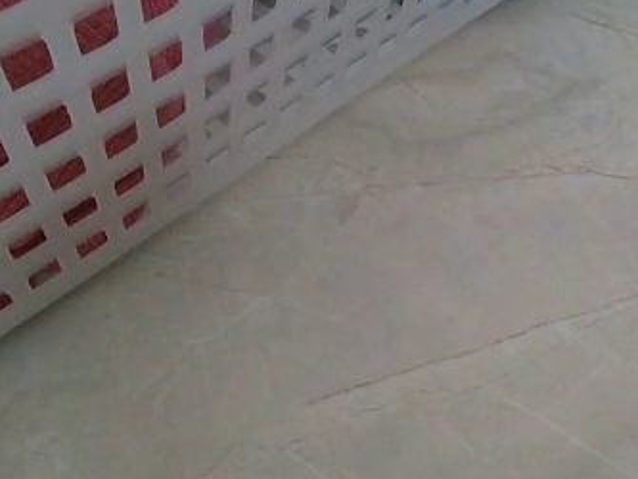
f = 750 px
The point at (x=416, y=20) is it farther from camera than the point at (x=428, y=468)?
yes
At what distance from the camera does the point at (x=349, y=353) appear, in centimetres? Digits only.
16.1
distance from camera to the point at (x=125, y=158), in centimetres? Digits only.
13.7
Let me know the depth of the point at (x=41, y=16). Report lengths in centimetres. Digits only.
9.3
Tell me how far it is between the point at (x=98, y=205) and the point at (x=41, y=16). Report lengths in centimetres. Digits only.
5.6
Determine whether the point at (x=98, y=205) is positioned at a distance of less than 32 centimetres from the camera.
yes
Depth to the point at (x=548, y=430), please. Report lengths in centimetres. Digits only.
14.7
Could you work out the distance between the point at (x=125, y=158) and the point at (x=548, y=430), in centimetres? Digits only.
9.6
